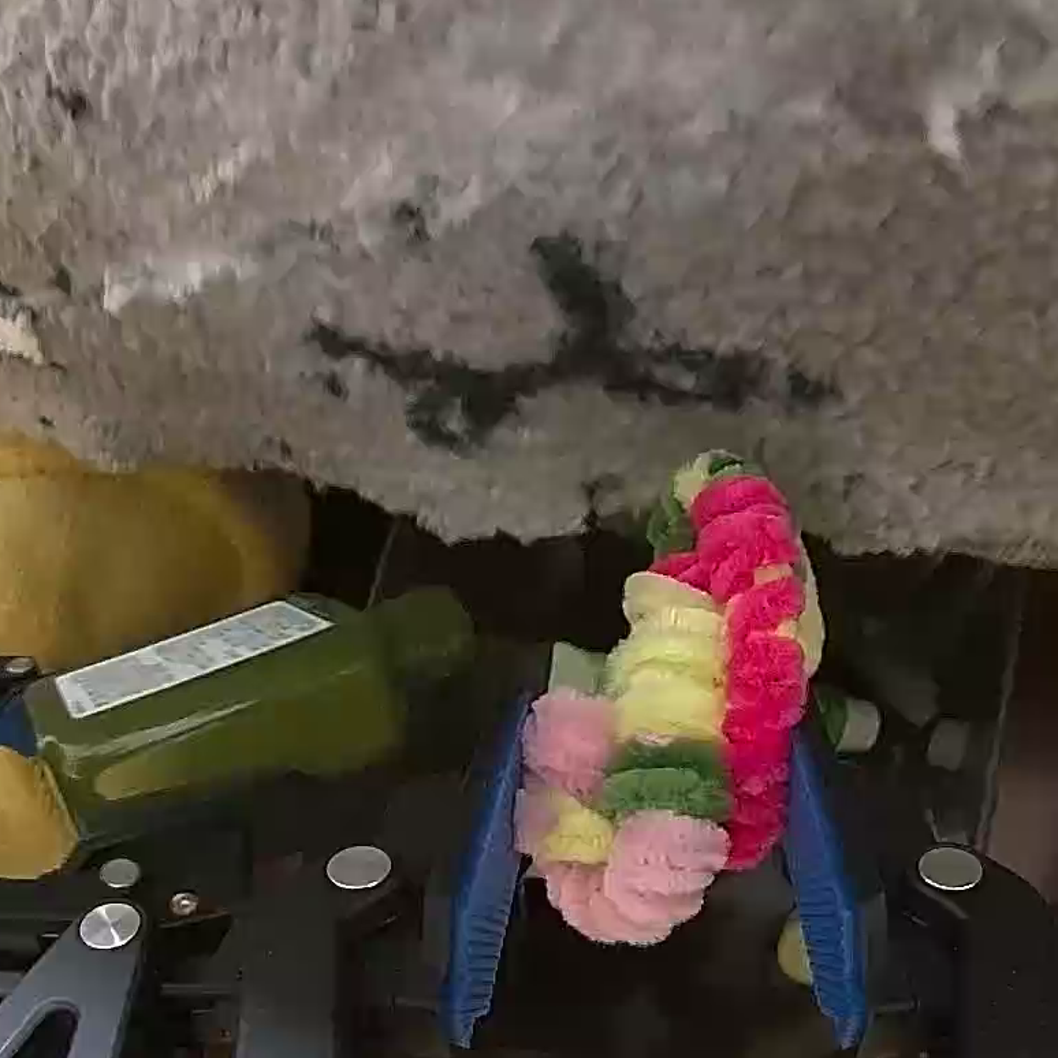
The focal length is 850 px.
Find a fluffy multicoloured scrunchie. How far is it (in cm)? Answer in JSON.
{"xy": [658, 781], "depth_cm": 10.1}
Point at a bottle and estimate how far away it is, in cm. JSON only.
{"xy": [301, 682], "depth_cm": 15.5}
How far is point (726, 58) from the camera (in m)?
0.08
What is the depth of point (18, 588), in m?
0.29
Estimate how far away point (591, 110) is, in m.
0.09
